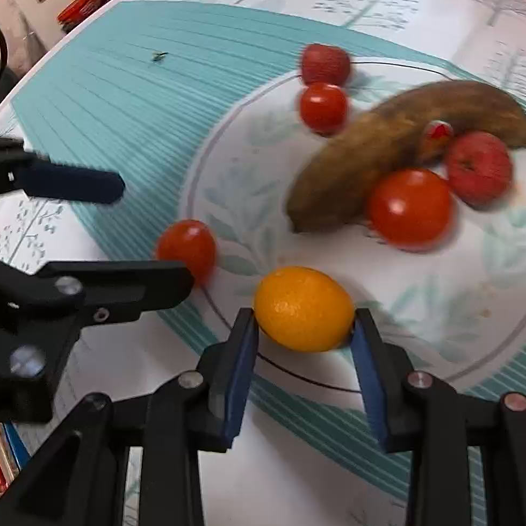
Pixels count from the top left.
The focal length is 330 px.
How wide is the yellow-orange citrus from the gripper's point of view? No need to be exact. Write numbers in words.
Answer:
Thirty-six millimetres.
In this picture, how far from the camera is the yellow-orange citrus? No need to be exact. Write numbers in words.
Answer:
One hundred six millimetres.
